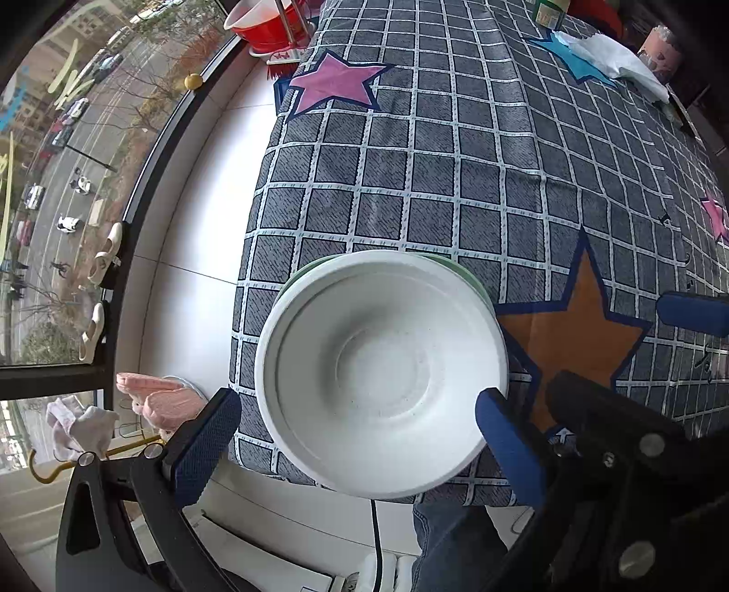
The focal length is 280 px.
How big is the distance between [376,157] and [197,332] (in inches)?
34.78

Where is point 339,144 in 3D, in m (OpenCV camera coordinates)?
(-0.016, -0.141, 0.209)

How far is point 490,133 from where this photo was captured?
0.195 m

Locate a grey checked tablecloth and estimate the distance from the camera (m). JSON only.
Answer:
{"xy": [455, 173], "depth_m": 0.197}

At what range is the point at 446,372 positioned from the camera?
17.0 cm

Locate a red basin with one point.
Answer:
(269, 22)

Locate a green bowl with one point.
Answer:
(469,274)

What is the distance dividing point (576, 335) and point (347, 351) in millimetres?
180

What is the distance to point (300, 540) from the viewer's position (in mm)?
745

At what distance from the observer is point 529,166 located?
0.183 metres

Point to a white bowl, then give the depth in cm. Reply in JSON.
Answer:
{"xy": [382, 373], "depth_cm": 18.2}

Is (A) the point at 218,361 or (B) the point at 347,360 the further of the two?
(A) the point at 218,361

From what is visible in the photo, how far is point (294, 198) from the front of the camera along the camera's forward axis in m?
0.208

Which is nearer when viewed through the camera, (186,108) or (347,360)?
(347,360)

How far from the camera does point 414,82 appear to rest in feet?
0.685

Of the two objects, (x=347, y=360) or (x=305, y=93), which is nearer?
(x=347, y=360)

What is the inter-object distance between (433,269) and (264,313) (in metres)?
0.129

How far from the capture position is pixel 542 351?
176 millimetres

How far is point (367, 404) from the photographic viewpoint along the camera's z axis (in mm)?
181

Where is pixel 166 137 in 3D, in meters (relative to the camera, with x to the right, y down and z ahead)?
(-0.739, -0.669, 0.740)

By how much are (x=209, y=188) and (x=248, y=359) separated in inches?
38.24
